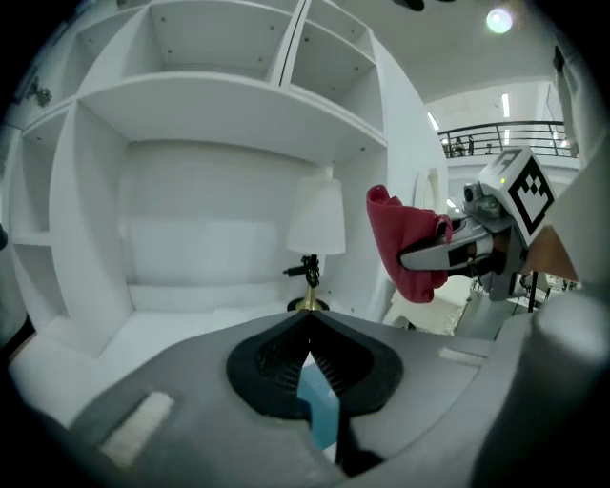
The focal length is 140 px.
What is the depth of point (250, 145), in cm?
34.5
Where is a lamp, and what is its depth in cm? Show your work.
Position in the image: (316, 229)
Edges: (287, 242), (345, 246)
Size in pixels = sqrt((345 - 287)^2 + (246 - 242)^2) = 58 px
Actual size ≈ 13.5 cm
Depth = focal length * actual size / size in pixels = 140 * 13.5 / 58 = 32.6 cm
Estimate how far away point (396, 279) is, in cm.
16.0
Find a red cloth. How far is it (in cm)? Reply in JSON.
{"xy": [398, 226], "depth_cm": 14.4}
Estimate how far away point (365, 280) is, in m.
0.396
